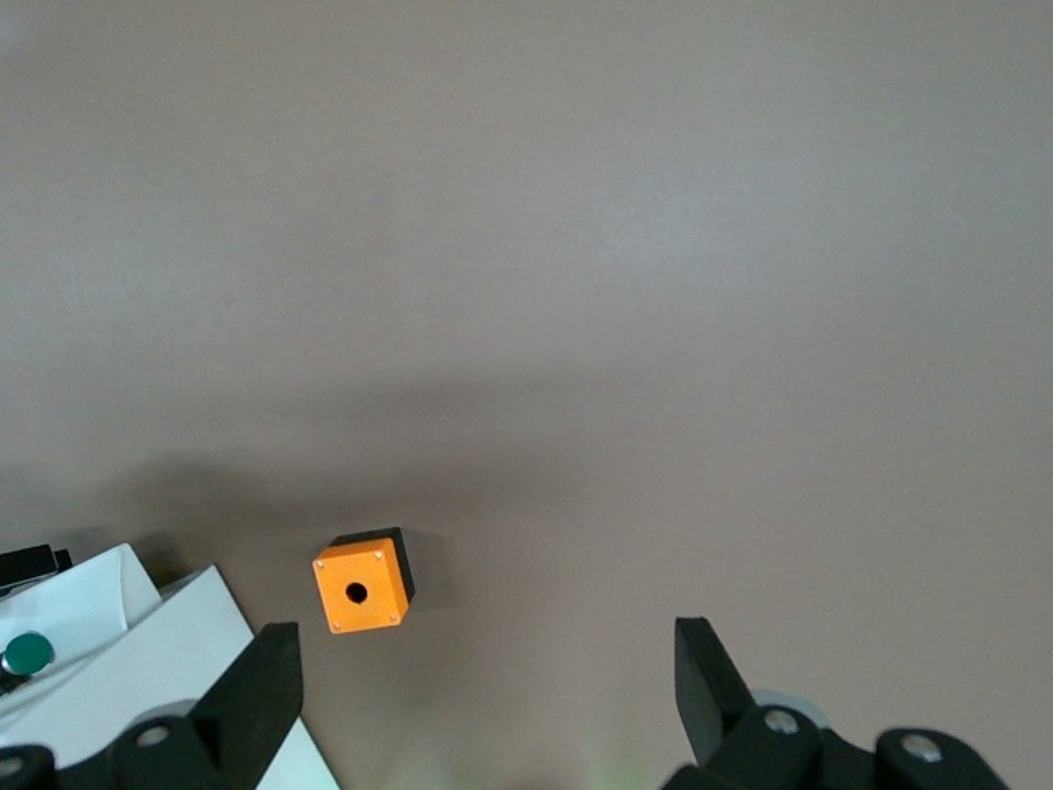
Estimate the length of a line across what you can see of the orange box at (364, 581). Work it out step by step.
Physical size ≈ 8.9 cm
Endpoints: (320, 592), (410, 571)
Apparent size = √((410 - 320)² + (592 - 571)²) = 92 px
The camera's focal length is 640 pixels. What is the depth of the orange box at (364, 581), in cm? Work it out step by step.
Depth = focal length × physical size / apparent size = 640 × 8.9 / 92 = 61.9 cm
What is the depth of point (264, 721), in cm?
13.0
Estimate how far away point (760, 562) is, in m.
0.650
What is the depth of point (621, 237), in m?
0.603
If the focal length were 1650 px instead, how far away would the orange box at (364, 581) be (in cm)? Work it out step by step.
Depth = focal length × physical size / apparent size = 1650 × 8.9 / 92 = 159.6 cm
